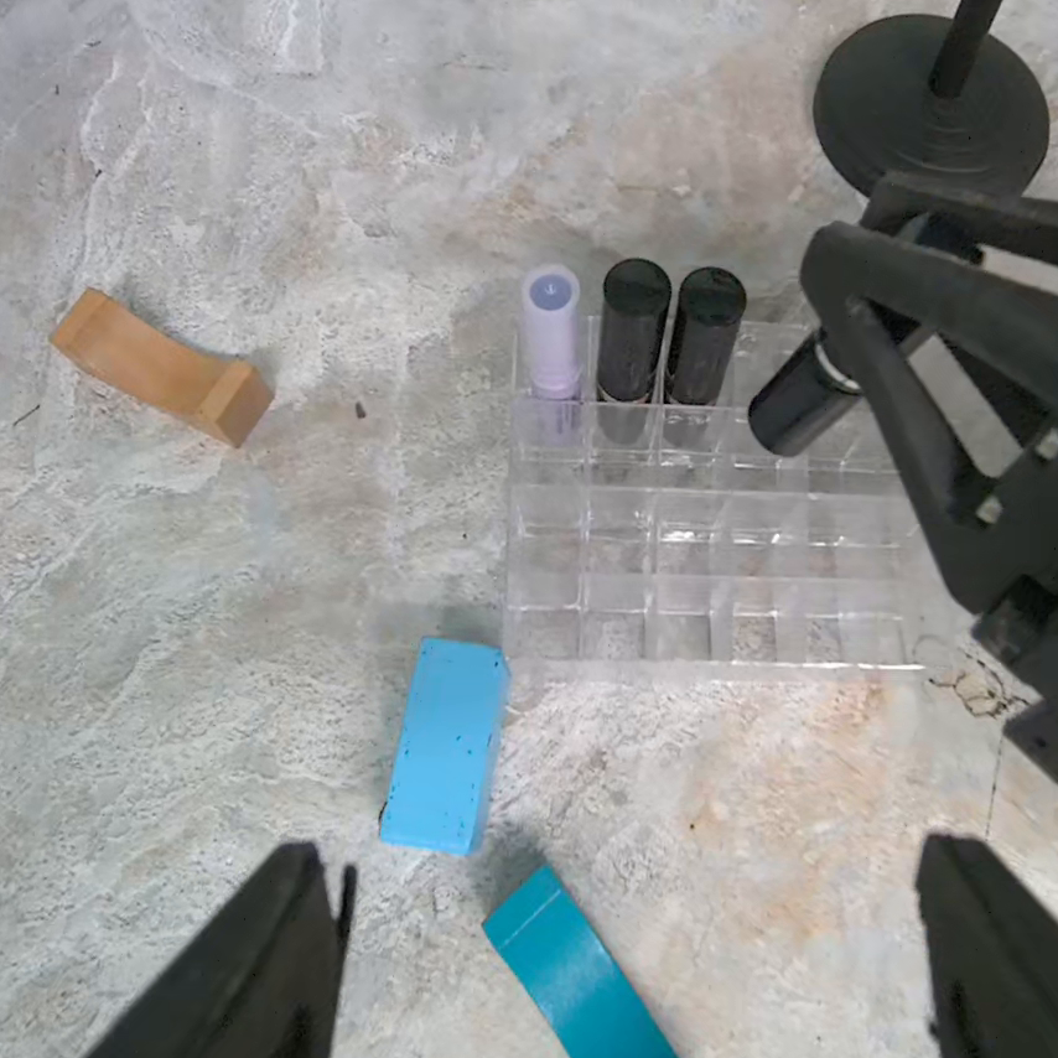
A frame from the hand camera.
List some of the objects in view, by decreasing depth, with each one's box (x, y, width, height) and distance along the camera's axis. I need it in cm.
orange wooden block: [51, 289, 223, 158]; 30.9 cm
blue block: [380, 638, 128, 217]; 25.2 cm
light purple tube: [522, 264, 63, 136]; 24.0 cm

